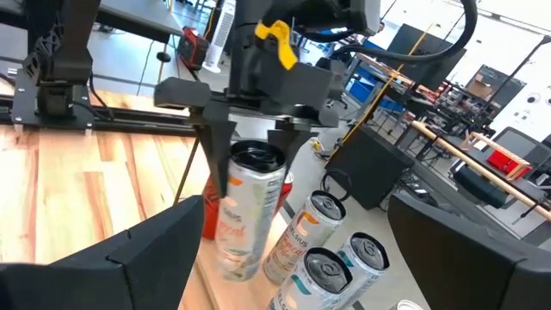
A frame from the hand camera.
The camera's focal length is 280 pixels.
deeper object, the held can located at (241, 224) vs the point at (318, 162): The point at (318, 162).
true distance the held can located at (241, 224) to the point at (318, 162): 2.67m.
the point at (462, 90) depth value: 4.81m.
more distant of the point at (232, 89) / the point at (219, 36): The point at (219, 36).
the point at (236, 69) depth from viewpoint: 0.25m.
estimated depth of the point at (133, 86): 2.48m.
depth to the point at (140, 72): 2.75m.
